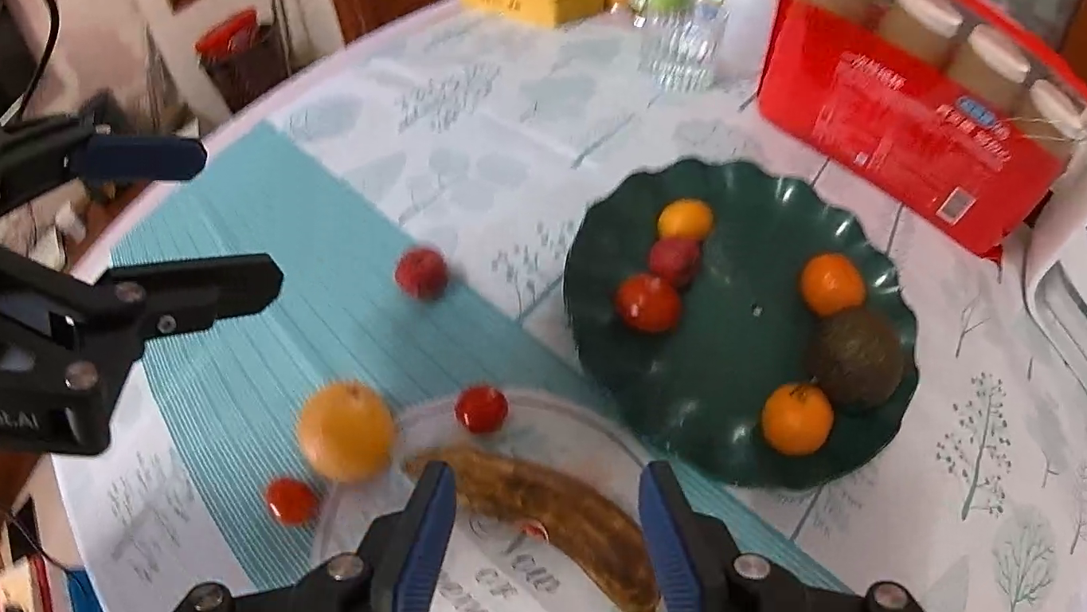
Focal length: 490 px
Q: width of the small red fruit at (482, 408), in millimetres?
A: 29 millimetres
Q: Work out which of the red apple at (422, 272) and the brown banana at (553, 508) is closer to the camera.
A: the brown banana
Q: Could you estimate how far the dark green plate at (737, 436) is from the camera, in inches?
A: 9.9 inches
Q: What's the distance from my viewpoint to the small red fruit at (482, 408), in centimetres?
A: 25.0 centimetres
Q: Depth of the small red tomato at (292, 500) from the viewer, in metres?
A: 0.226 metres
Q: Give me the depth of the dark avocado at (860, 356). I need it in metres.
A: 0.218 metres
